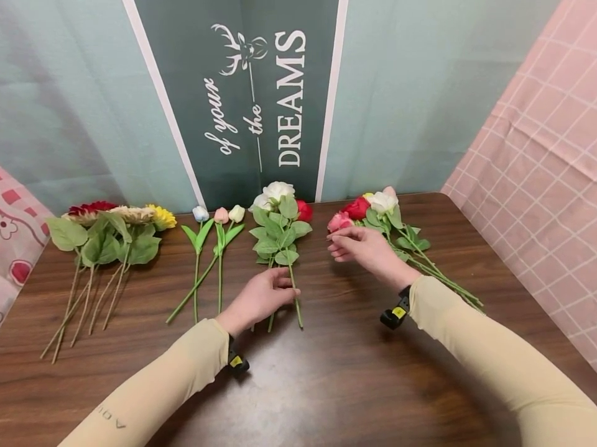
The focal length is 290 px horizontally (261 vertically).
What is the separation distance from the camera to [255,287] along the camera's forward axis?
0.449 meters

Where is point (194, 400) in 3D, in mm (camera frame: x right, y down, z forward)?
(-159, 300, 428)

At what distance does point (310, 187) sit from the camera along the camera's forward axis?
73.1 centimetres

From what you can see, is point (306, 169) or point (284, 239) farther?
point (306, 169)

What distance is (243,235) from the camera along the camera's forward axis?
66.0cm

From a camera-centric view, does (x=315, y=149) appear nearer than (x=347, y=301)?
No

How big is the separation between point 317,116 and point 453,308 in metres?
0.435

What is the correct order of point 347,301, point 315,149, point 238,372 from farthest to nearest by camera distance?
point 315,149, point 347,301, point 238,372

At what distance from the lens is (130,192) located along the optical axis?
2.071 feet

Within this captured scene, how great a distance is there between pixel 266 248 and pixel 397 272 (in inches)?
10.20

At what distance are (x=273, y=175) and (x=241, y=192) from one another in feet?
0.293

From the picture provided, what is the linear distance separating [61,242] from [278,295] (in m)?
0.494

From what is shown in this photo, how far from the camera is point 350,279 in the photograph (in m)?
0.594

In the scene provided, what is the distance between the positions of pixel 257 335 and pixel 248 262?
17.1 cm

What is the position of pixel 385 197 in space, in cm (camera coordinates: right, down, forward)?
(20.6, -6.9, 69.2)

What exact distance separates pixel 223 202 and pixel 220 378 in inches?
16.90

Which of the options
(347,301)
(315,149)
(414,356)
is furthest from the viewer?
(315,149)

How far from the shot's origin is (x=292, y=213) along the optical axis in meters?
0.636

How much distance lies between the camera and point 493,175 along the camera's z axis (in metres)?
0.645

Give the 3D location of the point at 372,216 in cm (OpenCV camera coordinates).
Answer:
(17.0, -1.9, 67.5)

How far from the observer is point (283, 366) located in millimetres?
473

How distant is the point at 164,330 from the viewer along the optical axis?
19.73 inches

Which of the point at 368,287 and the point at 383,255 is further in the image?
the point at 368,287
